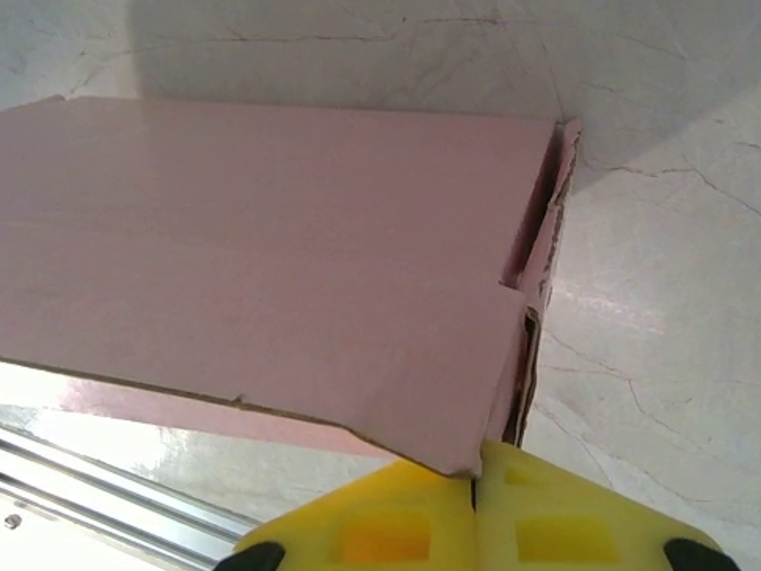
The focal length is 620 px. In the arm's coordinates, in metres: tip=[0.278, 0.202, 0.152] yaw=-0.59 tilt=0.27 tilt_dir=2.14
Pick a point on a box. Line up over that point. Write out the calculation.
Box: pixel (251, 272)
Going straight down, the gripper lands at: (563, 208)
Gap right in the picture ≈ -0.044 m
Gap up in the picture ≈ 0.022 m, ignoring height (the point only appears below the landing spot because of the viewpoint)
Picture right, in the arm's axes = (cos(yaw), sin(yaw)) = (cos(-0.59), sin(-0.59)) = (0.831, -0.556)
Picture up, in the arm's axes = (-sin(yaw), cos(yaw)) = (0.556, 0.831)
Move = gap right · picture right + gap up · picture up = -0.044 · (0.831, -0.556) + 0.022 · (0.556, 0.831) = (-0.024, 0.043) m
New position = tip + move = (0.278, 0.202) + (-0.024, 0.043) = (0.254, 0.245) m
Distance to move = √((-0.024)² + 0.043²) = 0.049 m
Lined up to begin with (within 0.02 m)? 0.049 ≥ 0.02, so no
